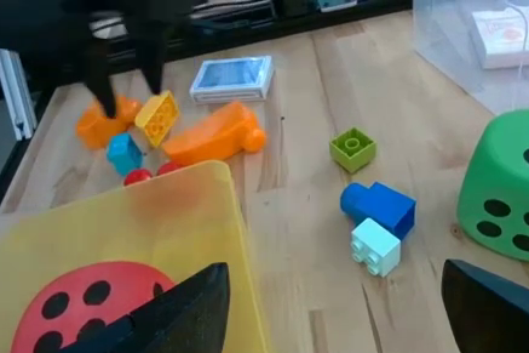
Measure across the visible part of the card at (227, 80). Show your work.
True size ≈ 9.8 cm
Endpoints: (193, 83), (271, 77)
Apparent size = √((271 - 193)² + (83 - 77)²) = 78 px
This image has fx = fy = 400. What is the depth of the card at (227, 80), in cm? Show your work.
Distance = focal length · true size / apparent size = 400 · 9.8 / 78 = 50.3 cm
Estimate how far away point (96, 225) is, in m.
0.337
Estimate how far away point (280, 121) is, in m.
0.440
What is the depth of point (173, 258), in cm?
34.7
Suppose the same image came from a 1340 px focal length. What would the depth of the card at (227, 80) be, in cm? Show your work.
Distance = focal length · true size / apparent size = 1340 · 9.8 / 78 = 168.4 cm
